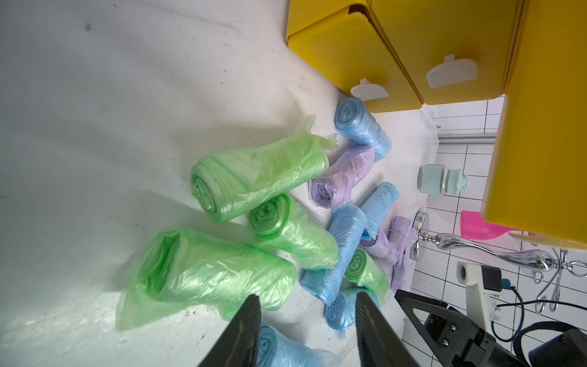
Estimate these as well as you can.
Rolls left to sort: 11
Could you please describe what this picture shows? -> Rolls of thin green, blue and purple plastic bags lie scattered on a white surface near yellow containers, with a tiled wall, a metal tap and some equipment off to the right.
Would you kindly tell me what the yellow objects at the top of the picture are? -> Yellow boxes or containers
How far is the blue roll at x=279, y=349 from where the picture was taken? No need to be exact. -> About 173 mm
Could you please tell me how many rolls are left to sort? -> 11 rolls
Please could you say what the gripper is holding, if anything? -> The gripper doesn't appear to be holding anything.
